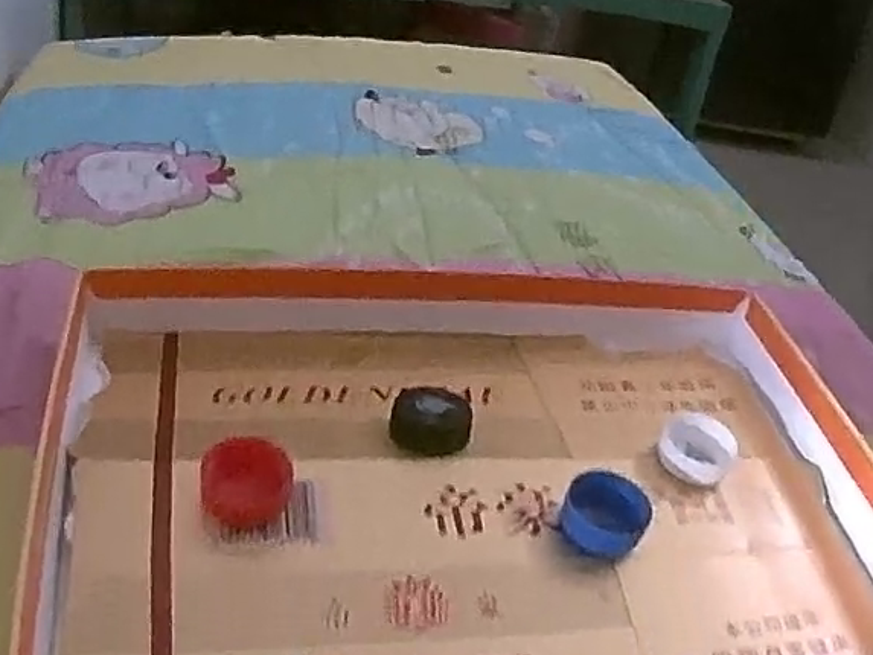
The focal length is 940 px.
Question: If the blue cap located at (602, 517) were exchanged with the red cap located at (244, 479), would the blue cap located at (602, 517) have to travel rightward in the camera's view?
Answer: no

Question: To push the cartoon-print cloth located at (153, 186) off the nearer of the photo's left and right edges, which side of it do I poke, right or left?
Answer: right

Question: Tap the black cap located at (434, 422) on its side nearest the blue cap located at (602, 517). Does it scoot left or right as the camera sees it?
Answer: left

